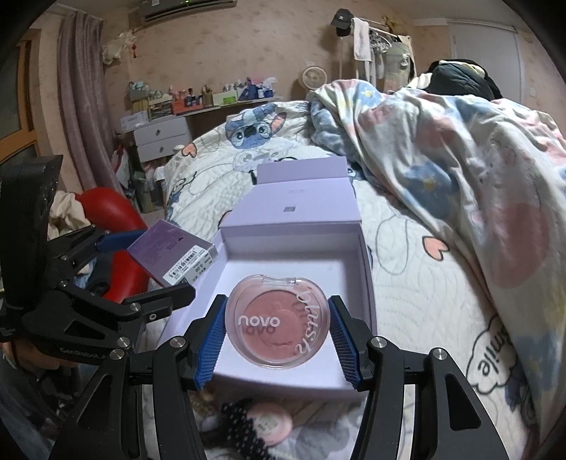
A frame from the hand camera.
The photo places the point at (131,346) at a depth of 8cm.
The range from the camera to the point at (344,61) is 136cm.
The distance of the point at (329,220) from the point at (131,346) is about 28cm.
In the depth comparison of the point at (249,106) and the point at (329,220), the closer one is the point at (329,220).
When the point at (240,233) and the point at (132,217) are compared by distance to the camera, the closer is the point at (240,233).
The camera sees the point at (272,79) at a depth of 145cm.
